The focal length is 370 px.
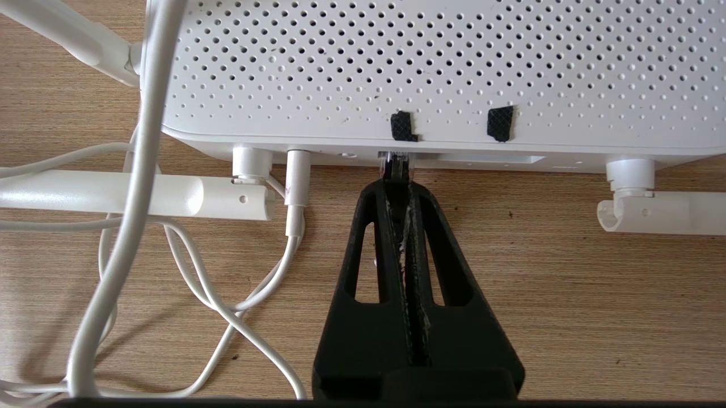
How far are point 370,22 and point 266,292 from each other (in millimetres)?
98

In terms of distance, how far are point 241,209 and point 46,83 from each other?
0.116 m

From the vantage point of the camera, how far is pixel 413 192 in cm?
11.7

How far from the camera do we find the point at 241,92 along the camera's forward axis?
0.118 metres

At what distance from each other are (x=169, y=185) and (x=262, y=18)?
2.55 inches

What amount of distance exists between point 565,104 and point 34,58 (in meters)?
0.215

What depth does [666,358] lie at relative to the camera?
139mm

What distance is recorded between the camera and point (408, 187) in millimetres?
120

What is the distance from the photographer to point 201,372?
0.145 meters

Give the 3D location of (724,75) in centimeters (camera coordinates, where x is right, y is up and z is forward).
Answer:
(11.1, 4.1, 11.1)

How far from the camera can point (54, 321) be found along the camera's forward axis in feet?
0.487

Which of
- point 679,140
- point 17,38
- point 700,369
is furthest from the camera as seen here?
point 17,38

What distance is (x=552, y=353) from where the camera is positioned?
140 mm

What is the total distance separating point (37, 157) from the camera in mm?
155

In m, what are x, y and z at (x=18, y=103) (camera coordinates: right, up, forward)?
(-0.151, 0.046, 0.158)

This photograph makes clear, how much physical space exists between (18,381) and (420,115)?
0.623 ft

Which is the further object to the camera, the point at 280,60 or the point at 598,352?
the point at 598,352

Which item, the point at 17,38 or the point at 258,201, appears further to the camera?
the point at 17,38

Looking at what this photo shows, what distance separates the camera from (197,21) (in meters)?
0.120

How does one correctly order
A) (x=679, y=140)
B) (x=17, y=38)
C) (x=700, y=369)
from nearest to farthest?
(x=679, y=140) < (x=700, y=369) < (x=17, y=38)

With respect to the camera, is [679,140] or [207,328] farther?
[207,328]

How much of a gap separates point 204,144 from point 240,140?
0.015 meters

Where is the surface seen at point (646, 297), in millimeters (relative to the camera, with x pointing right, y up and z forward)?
(110, -34, 141)
